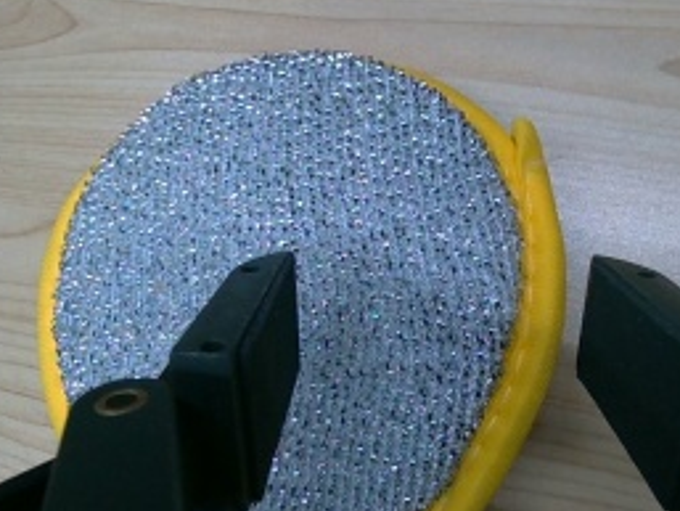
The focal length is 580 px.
**At what distance from the camera does the surface at 406,234 appear (inches)? A rough figure will do. Answer in a sentence.**
In this image, the depth of the surface at 406,234 is roughly 4 inches.

**What's nearer the camera in this picture, the surface at 75,115 or the surface at 64,287? Answer in a sentence.**
Comparing how far the surface at 75,115 and the surface at 64,287 are from the camera, the nearer is the surface at 64,287.

**So how far away from us is the surface at 488,152 in this picture (inches)? A rough figure will do. Answer in a sentence.**
From the lens, the surface at 488,152 is about 4 inches away.

**Estimate depth: the surface at 33,292. Measure in inches. A rough figure will do. Answer in a sentence.**
Looking through the camera, the surface at 33,292 is about 7 inches away.

